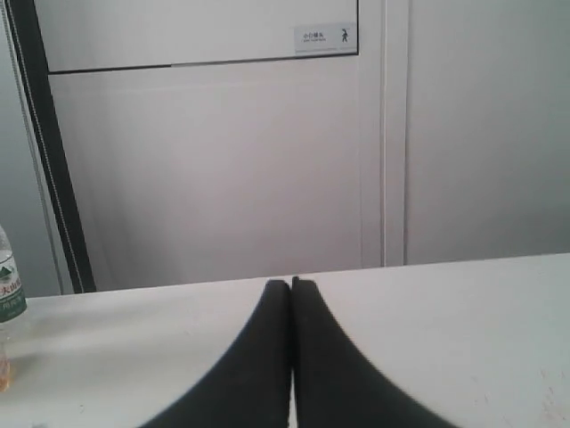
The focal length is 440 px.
From where the picture was taken, the point at (101, 111) is about 1.022 meters away.
How much farther the point at (289, 37) is than the point at (174, 340) from the camera: 0.348 meters.
Judging by eye, the point at (255, 404) is 0.064 meters from the camera.
